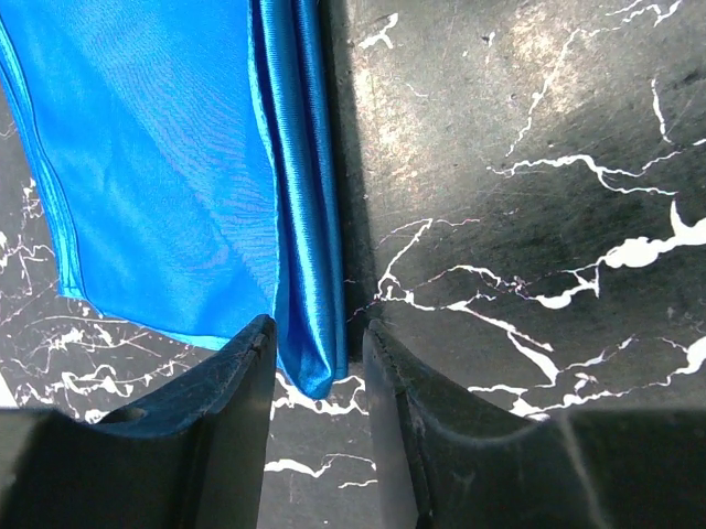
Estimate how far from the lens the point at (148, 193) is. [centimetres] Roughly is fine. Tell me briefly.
The camera is separated from the point at (148, 193) by 24 cm.
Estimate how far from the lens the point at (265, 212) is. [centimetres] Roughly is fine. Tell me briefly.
The camera is separated from the point at (265, 212) by 20 cm.
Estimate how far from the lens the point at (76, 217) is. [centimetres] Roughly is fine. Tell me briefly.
The camera is separated from the point at (76, 217) by 29 cm.
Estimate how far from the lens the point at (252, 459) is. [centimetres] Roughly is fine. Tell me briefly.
The camera is separated from the point at (252, 459) by 10 cm.
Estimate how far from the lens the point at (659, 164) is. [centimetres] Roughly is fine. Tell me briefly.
The camera is separated from the point at (659, 164) by 13 cm.
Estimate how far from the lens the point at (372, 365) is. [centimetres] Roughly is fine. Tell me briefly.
The camera is separated from the point at (372, 365) by 12 cm.
